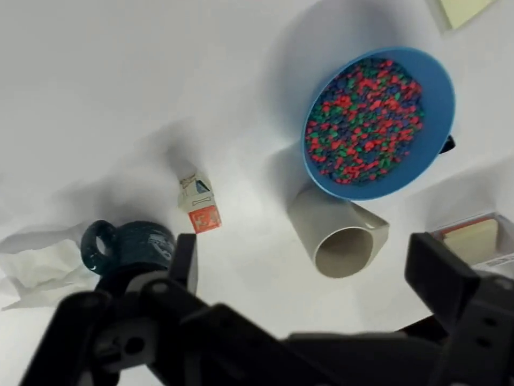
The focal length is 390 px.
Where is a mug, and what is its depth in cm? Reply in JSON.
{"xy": [343, 242], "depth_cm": 52.2}
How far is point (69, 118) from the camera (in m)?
0.431
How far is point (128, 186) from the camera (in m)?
0.485
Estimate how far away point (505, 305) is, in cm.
10.6
